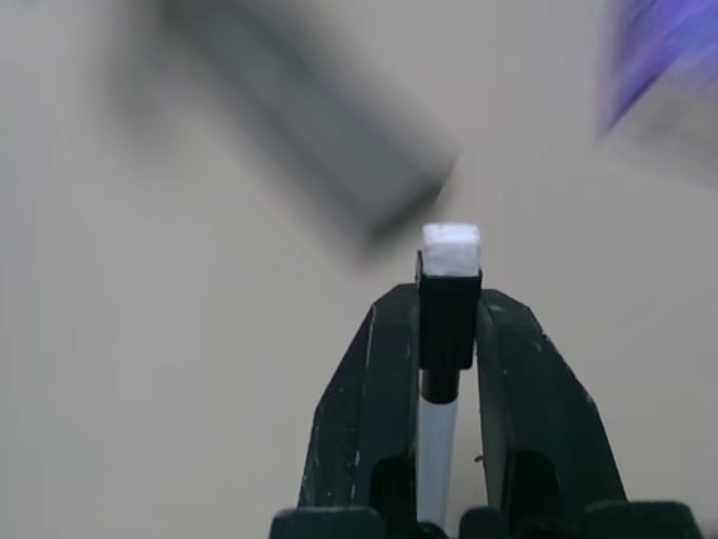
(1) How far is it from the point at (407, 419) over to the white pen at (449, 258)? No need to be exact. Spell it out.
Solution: Four centimetres
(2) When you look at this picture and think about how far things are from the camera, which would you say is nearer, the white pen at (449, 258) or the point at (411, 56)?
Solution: The white pen at (449, 258)
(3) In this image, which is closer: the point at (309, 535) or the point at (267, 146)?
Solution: The point at (309, 535)
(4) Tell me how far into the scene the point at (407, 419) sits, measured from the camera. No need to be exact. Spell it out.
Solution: Nine centimetres
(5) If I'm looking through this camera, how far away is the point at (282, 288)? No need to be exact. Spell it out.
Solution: Twenty-six centimetres
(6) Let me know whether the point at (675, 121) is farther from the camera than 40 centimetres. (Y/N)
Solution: N
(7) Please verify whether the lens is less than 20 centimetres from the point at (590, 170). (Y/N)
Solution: N
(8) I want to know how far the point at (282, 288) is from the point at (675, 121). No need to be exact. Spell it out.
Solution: Twenty-two centimetres
